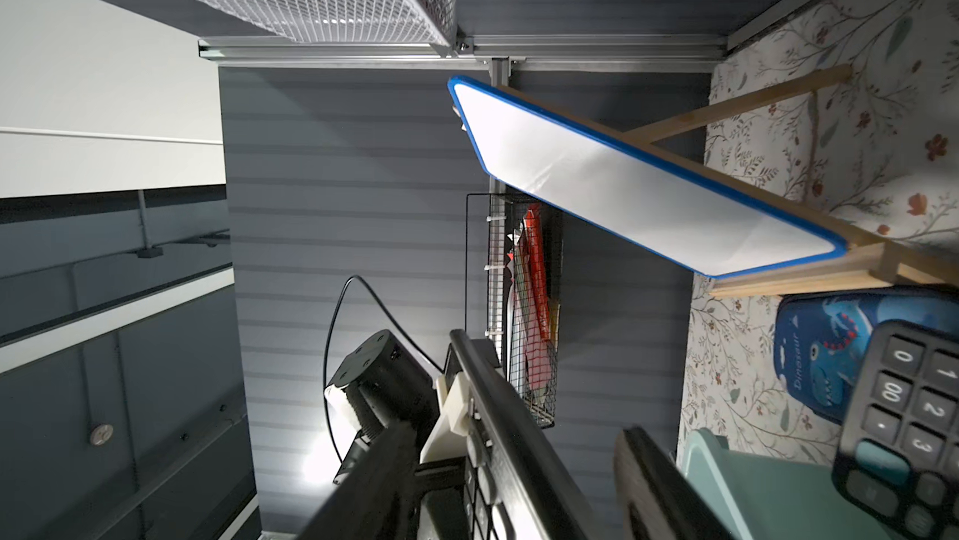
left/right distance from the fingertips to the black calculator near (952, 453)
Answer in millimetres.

It's 229 millimeters to the right.

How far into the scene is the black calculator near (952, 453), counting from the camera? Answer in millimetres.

Maybe 198 millimeters.

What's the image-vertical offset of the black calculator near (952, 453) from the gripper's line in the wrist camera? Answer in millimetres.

Jog 98 millimeters down.

